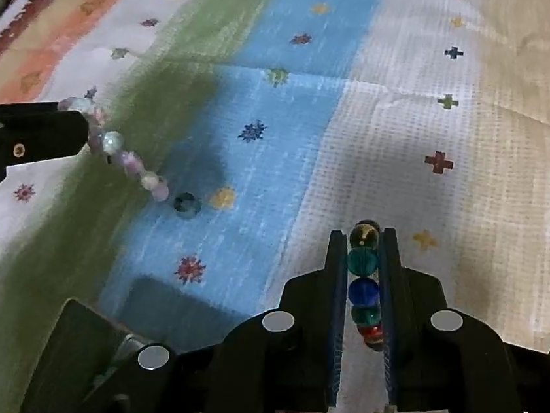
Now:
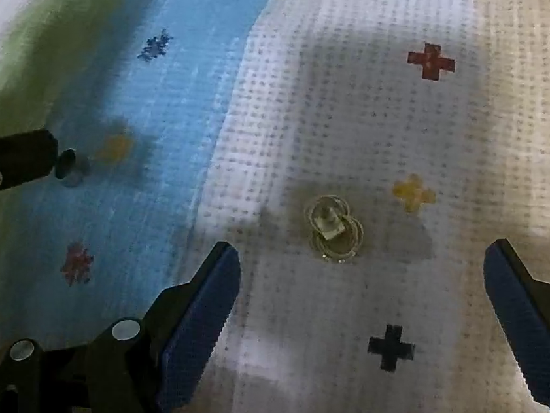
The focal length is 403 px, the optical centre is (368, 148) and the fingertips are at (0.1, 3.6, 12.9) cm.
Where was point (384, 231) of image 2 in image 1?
[406, 261]
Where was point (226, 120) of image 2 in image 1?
[308, 188]
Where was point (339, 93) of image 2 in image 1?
[382, 178]
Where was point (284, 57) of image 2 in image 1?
[348, 153]
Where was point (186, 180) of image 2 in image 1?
[278, 224]
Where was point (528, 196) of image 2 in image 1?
[493, 245]
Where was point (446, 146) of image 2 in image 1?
[445, 214]
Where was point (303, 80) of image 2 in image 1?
[359, 168]
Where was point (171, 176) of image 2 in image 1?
[268, 220]
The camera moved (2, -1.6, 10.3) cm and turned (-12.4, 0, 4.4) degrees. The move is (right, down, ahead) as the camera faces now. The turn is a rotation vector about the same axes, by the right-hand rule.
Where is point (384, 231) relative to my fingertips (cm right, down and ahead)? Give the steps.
In image 1: (406, 261)
Lens distortion: small
Without the rotation = (406, 261) rotated by (12.4, 0, -4.4) degrees = (410, 168)
Disparity in y = 168 - 231 = -63 px
Pixels from centre = 168 - 148 = 20 px
Depth = (focal length * move down - pixels from centre * move ahead) / disparity = (403 * (-1.6) - 20 * 10.3) / (-63) = (-644.8 - 206) / (-63) = -850.8 / (-63) = 13.5 cm
Right of the camera = (x - centre x) * depth / focal length = (384 - 368) * 13.5 / 403 = 0.5 cm
Down from the camera = (y - centre y) * depth / focal length = (231 - 148) * 13.5 / 403 = 2.8 cm
From the fingertips = (right, down, depth) - fingertips = (0.5, 2.8, 13.5) - (0.1, 3.6, 12.9) = (0.4, -0.8, 0.6) cm
Between the fingers? maybe
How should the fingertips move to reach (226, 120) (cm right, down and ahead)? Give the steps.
In image 1: (308, 188)
Lens distortion: small
Without the rotation = (308, 188) rotated by (12.4, 0, -4.4) degrees = (308, 105)
Disparity in x = 308 - 226 = 82 px
Pixels from centre = 308 - 368 = -60 px
Depth = (focal length * move right - pixels from centre * move ahead) / disparity = (403 * 2 - (-60) * 10.3) / 82 = (806 - (-618)) / 82 = 1424 / 82 = 17.4 cm
Right of the camera: about -6.4 cm
Down from the camera: about -1.3 cm
From the fingertips = (right, down, depth) - fingertips = (-6.4, -1.3, 17.4) - (0.1, 3.6, 12.9) = (-6.5, -4.9, 4.5) cm
Between the fingers? no
